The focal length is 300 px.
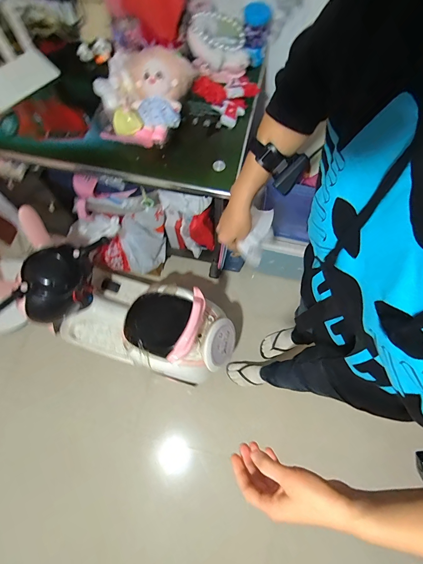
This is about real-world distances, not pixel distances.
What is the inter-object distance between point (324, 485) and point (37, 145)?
3.015 feet

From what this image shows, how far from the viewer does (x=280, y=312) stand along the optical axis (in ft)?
4.395

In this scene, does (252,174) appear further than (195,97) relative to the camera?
No

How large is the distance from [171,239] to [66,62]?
2.180ft

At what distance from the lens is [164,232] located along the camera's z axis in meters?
1.242

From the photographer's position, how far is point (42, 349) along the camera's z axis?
1.279 m

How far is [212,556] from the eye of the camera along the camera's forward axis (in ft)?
4.449

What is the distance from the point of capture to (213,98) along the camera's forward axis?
754 mm

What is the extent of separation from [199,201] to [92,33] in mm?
553

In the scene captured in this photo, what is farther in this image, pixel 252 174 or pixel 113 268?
pixel 113 268

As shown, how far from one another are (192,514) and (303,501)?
4.614 ft

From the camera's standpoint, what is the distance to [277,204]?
93.3 centimetres

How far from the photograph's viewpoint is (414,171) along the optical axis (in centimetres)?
18.9

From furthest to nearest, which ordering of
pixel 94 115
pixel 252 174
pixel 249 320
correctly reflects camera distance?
pixel 249 320 → pixel 94 115 → pixel 252 174

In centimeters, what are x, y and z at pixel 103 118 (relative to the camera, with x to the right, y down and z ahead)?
(-27.3, -41.3, 75.6)

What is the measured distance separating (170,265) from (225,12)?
0.921 m

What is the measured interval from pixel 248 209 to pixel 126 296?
0.877 m

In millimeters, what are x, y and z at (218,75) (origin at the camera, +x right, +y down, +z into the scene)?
(20, -578, 834)

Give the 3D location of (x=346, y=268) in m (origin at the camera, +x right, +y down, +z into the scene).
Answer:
(0.127, -0.013, 0.282)

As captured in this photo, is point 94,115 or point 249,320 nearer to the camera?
point 94,115

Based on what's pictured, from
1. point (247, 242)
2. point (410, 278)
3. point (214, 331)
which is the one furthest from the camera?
point (214, 331)

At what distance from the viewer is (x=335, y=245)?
0.939 ft

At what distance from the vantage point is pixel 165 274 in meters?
1.419
